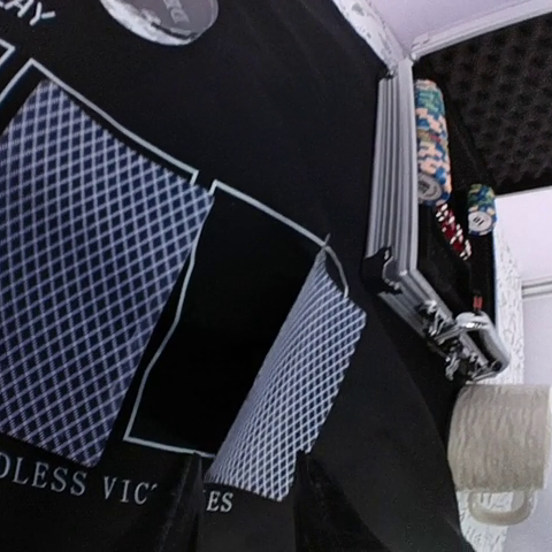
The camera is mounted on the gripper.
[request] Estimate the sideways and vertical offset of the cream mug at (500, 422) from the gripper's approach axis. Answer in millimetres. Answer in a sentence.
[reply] Go 192 mm right and 121 mm down.
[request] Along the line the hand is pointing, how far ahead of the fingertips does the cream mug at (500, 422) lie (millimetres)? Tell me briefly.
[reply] Looks like 106 mm.
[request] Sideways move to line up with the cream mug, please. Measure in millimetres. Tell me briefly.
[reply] 192 mm right or so.
